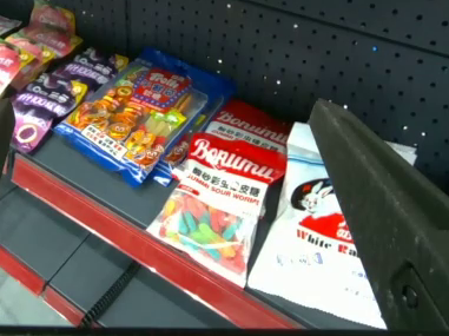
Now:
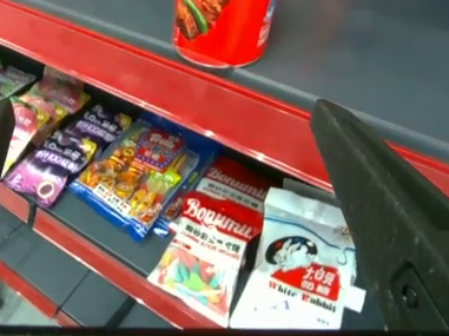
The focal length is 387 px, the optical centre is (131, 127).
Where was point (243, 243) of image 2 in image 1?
[263, 186]
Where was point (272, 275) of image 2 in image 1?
[300, 223]
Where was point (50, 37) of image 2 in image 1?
out of view
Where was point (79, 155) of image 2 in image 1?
[67, 98]
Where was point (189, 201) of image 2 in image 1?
[196, 141]
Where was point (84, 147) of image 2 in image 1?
[73, 90]
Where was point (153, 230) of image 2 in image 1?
[154, 177]
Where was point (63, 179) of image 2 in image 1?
[47, 122]
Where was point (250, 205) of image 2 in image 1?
[269, 148]
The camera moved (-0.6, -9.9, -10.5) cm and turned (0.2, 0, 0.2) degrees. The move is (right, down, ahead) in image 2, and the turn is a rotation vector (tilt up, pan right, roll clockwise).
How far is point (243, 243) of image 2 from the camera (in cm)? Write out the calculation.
Match in image 1: (263, 186)
Lens distortion: small
Corrected for the turn = (263, 186) rotated by (-0.2, 0, -0.2) degrees = (263, 187)
Parallax in y = 187 − 243 = -56 px
Pixels from centre = 187 − 127 = 60 px
Depth = (focal length × move down − pixels from centre × move ahead) ÷ parallax = (387 × (-9.9) − 60 × (-10.5)) ÷ (-56) = (-3831.3 − (-630)) ÷ (-56) = -3201.3 ÷ (-56) = 57.2 cm
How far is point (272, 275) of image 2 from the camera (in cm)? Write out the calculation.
Match in image 1: (300, 223)
Lens distortion: small
Corrected for the turn = (300, 223) rotated by (-0.2, 0, -0.2) degrees = (300, 224)
Parallax in y = 224 − 275 = -51 px
Pixels from centre = 224 − 127 = 97 px
Depth = (focal length × move down − pixels from centre × move ahead) ÷ parallax = (387 × (-9.9) − 97 × (-10.5)) ÷ (-51) = (-3831.3 − (-1018.5)) ÷ (-51) = -2812.8 ÷ (-51) = 55.2 cm
